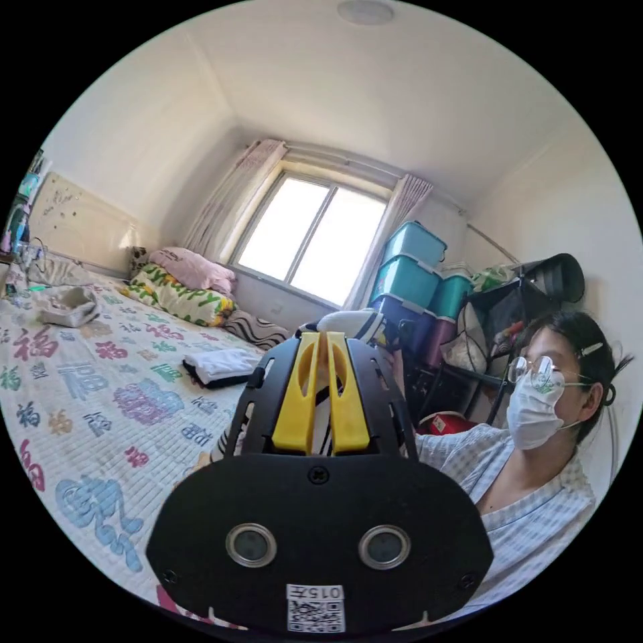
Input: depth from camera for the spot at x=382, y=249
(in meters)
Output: around 1.624 m
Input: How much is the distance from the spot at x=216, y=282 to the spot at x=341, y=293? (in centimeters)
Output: around 121.2 cm
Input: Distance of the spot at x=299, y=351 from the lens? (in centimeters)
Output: around 10.4 cm
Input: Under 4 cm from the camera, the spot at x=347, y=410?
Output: no
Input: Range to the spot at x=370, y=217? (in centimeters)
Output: around 200.7 cm
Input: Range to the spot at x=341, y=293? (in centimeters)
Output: around 193.5 cm
